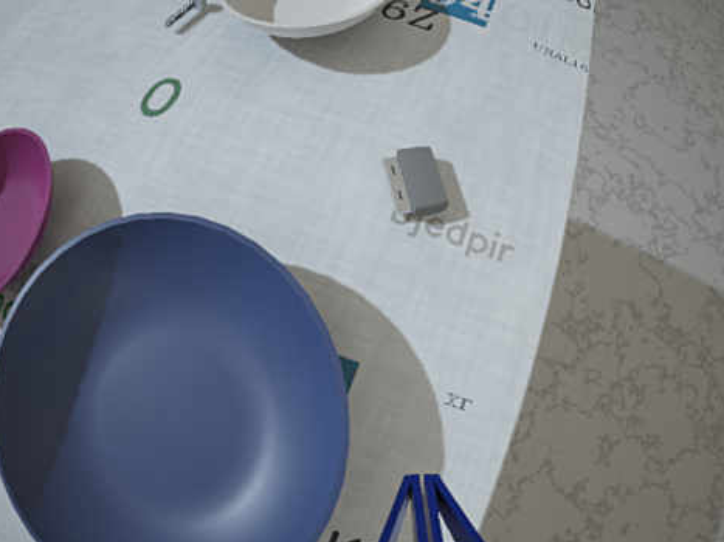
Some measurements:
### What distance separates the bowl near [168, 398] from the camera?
Estimated at 17.6 centimetres.

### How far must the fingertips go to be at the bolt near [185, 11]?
About 30.2 centimetres.

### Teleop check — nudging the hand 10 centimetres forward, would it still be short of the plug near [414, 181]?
Yep

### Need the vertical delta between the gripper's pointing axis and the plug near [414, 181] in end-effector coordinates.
Estimate: 6.1 centimetres up.

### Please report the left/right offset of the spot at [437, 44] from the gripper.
2.7 centimetres right, approximately.

